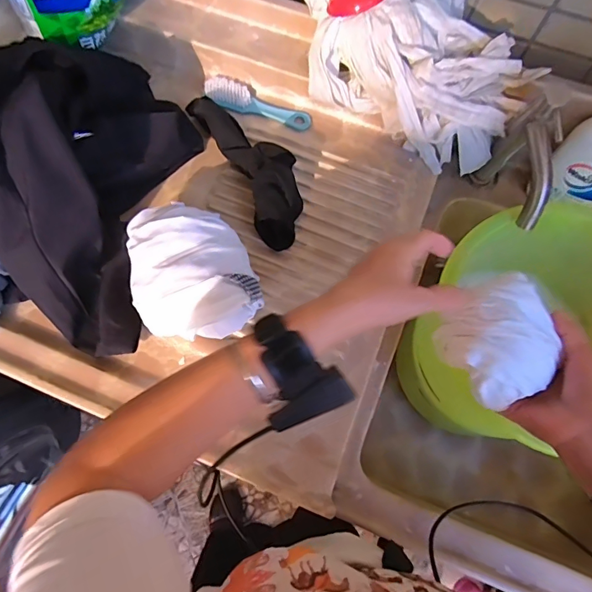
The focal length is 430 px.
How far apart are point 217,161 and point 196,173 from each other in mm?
35

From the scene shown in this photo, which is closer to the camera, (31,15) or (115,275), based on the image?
(115,275)

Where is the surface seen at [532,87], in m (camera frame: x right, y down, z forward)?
(0.299, -0.263, 0.616)

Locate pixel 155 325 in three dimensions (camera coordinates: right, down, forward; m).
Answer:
(-0.156, 0.034, 0.468)

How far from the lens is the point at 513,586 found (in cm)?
50.8

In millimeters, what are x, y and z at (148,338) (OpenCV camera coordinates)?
(-179, 53, 509)

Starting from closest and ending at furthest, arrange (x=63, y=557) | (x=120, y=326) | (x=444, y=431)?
(x=63, y=557), (x=120, y=326), (x=444, y=431)

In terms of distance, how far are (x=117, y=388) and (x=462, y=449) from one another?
62.0cm

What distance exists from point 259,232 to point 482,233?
325mm

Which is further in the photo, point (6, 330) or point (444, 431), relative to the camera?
point (444, 431)

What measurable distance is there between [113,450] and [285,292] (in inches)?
12.45

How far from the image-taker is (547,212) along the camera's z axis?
2.051 feet

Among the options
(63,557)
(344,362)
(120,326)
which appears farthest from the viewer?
(344,362)

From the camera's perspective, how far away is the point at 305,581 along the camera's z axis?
0.295 metres

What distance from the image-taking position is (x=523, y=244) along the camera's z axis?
0.648 meters

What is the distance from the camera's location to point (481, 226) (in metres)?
0.649

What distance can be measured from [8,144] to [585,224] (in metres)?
0.704

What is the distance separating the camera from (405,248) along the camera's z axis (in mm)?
365

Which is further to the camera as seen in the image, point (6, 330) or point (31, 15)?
point (31, 15)

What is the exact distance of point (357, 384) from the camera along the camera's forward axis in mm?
513

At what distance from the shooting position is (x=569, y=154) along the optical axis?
2.054 ft

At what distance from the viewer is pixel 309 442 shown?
1.547 ft

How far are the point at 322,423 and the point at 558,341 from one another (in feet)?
0.797
